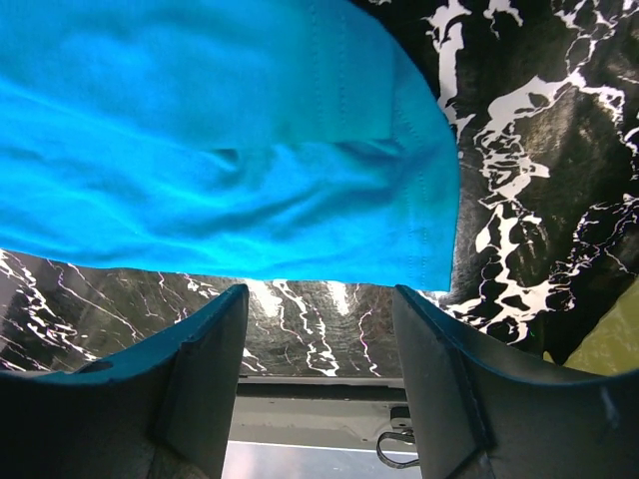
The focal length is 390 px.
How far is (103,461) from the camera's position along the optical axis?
5.8cm

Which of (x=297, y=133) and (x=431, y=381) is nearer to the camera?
(x=431, y=381)

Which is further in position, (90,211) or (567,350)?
(567,350)

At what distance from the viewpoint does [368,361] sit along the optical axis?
286mm

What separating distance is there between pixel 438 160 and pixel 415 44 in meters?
0.043

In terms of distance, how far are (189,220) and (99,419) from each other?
0.144 meters

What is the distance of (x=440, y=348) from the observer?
0.299 feet

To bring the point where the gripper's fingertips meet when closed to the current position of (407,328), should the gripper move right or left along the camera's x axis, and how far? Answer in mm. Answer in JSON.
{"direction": "right", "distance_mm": 29}

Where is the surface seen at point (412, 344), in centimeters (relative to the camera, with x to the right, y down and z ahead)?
(2.7, 3.1, 11.9)

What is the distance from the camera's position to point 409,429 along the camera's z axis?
33.7cm

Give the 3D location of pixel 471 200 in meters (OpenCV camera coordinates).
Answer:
(0.064, -0.019, 0.169)

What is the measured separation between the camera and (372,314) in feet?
0.791

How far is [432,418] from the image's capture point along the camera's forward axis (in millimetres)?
98

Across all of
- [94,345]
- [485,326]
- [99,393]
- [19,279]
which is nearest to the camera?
[99,393]

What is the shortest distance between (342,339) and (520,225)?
0.141 m

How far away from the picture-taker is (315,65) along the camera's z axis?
128 millimetres

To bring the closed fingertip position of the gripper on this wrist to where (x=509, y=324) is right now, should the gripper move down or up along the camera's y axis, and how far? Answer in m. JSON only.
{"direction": "down", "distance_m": 0.028}

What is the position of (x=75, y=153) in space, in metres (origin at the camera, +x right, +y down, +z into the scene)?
(-0.109, -0.040, 0.171)

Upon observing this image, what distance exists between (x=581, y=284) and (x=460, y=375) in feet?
0.518

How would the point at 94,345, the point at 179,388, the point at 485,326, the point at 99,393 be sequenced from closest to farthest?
the point at 99,393
the point at 179,388
the point at 485,326
the point at 94,345

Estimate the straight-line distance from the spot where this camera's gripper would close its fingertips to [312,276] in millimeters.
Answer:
62

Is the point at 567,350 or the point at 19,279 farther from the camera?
the point at 19,279

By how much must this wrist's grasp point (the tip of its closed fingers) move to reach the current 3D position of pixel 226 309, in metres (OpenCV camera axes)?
(-0.027, 0.000, -0.032)

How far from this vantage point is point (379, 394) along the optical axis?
327 millimetres

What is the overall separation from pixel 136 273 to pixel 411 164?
18.5 centimetres

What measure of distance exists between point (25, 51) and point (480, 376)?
6.76 inches

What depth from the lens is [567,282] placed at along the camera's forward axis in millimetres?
197
